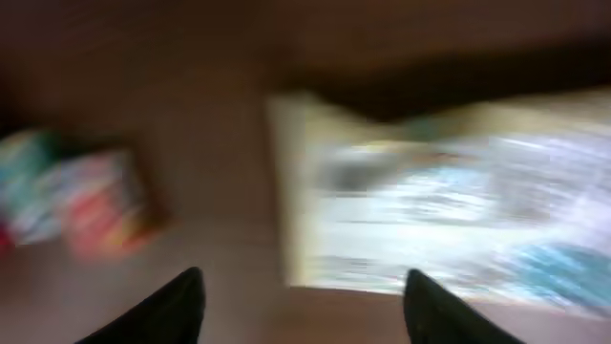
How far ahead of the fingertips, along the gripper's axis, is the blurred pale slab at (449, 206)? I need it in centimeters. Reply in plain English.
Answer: The blurred pale slab at (449, 206) lies ahead of the gripper tips, along the gripper axis, by 9.7 centimeters.
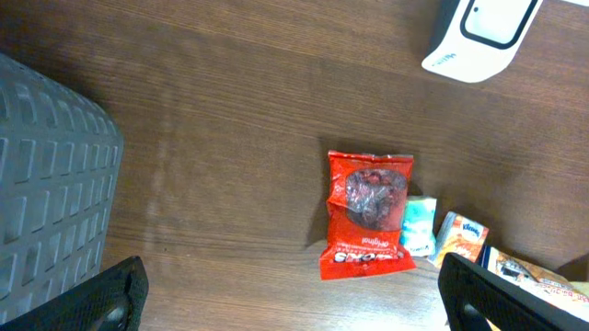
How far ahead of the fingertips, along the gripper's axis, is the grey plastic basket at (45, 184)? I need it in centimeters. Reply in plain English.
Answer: The grey plastic basket at (45, 184) lies ahead of the gripper tips, along the gripper axis, by 10.3 centimeters.
